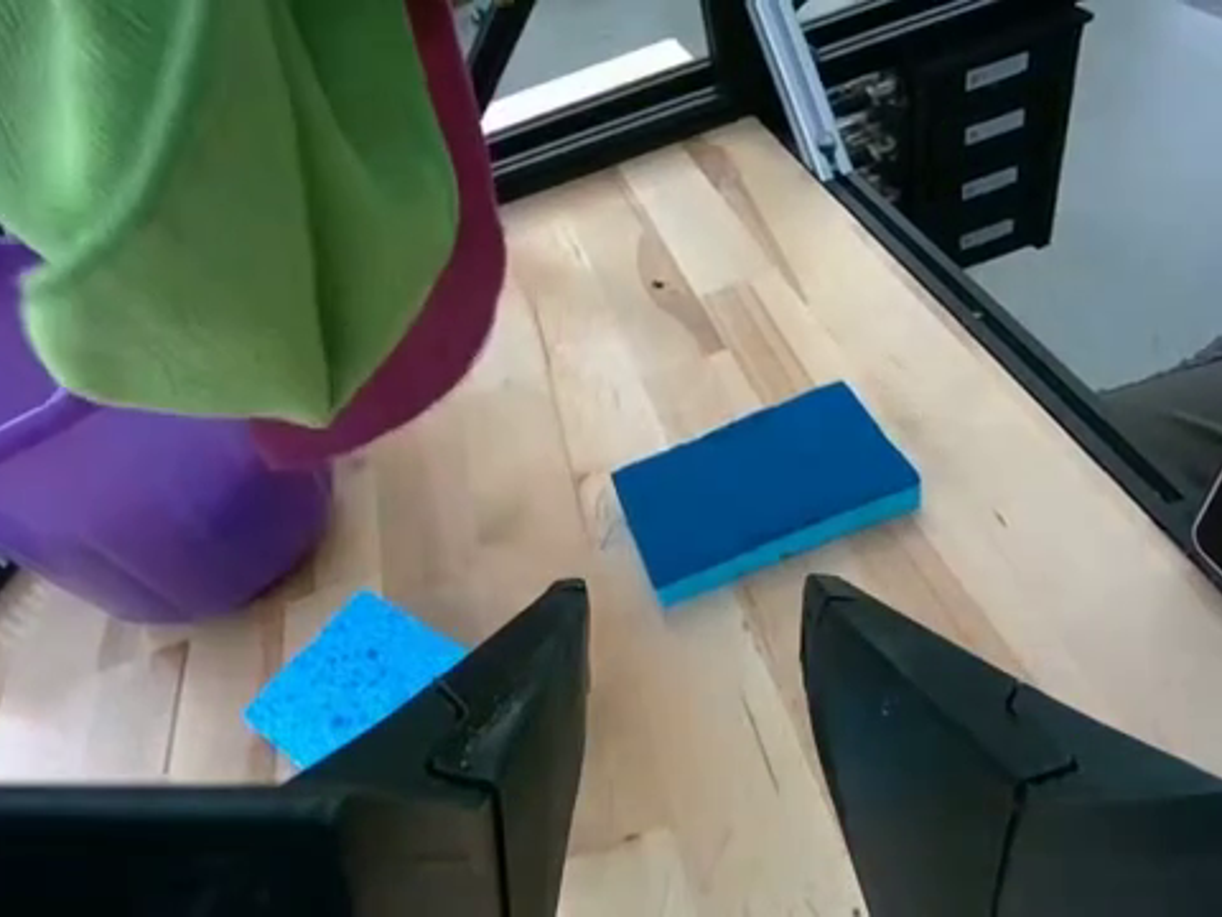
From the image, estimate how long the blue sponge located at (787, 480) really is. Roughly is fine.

~10 cm.

